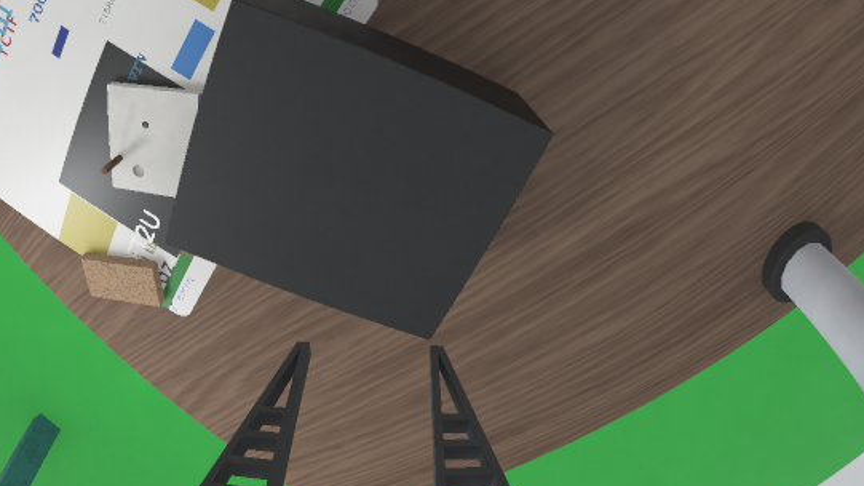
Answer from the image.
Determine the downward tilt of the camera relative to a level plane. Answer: Roughly 59 degrees.
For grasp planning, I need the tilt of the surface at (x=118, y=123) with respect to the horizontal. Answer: Roughly 0 degrees.
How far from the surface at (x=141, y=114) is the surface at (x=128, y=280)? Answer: Roughly 159 millimeters.
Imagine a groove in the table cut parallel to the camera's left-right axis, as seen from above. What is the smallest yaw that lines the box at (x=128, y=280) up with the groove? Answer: Roughly 7 degrees.
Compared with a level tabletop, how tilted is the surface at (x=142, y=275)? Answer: Roughly 1 degree.
